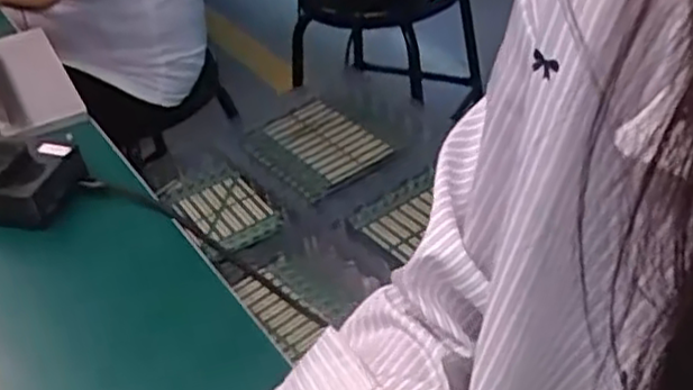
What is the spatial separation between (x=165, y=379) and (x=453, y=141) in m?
0.23

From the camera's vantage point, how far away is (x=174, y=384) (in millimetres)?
470

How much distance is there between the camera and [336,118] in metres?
1.15

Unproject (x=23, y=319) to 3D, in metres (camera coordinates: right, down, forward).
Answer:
(-0.196, 0.076, 0.480)

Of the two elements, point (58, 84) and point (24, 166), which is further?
point (58, 84)

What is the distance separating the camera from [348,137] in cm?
112.5

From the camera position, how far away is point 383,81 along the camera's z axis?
4.721 feet

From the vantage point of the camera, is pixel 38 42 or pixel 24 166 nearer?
pixel 24 166

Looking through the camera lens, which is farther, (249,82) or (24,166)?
(249,82)

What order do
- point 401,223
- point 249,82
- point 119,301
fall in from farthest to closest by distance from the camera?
point 249,82 > point 401,223 > point 119,301

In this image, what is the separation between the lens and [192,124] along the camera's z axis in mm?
1151

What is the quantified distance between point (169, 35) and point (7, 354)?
2.128 feet

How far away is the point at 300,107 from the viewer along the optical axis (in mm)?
1164

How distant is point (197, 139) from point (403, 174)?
295mm

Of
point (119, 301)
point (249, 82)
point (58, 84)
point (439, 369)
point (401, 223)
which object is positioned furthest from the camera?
point (249, 82)

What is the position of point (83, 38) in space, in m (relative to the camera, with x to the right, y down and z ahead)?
(-0.305, -0.180, 0.940)

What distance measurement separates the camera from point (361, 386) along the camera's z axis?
35.4 cm

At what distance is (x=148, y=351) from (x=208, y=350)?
3.7 centimetres

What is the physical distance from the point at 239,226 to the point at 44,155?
0.41m

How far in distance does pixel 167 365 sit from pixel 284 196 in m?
0.54

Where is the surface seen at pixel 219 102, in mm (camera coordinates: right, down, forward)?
(-184, -132, 1166)

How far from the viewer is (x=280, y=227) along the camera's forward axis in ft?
3.15

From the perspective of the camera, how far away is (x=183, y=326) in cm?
50.6
